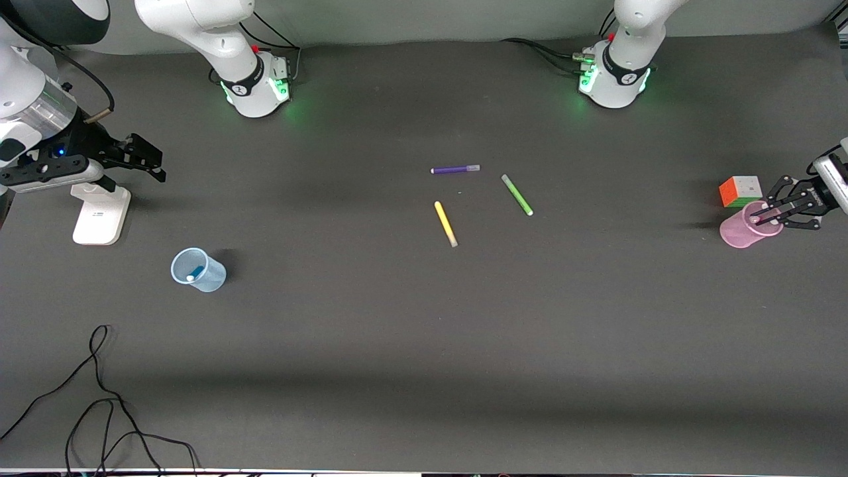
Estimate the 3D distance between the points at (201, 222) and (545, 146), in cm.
95.7
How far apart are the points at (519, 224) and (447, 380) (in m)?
0.427
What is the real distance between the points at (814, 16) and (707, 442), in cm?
125.5
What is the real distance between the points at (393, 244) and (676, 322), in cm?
70.2
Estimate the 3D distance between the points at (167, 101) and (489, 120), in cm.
97.0
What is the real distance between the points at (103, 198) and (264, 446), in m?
0.779
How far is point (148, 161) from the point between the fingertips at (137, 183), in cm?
9.2
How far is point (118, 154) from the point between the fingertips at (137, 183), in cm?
9.6
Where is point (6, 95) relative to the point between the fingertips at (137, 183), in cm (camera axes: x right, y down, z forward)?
0.1, -7.4, -23.4
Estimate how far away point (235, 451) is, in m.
0.957
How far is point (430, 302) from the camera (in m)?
1.055
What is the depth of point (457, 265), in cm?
108.5
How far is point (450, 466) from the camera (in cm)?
93.0
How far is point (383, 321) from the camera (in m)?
1.044
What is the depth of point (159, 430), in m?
0.976
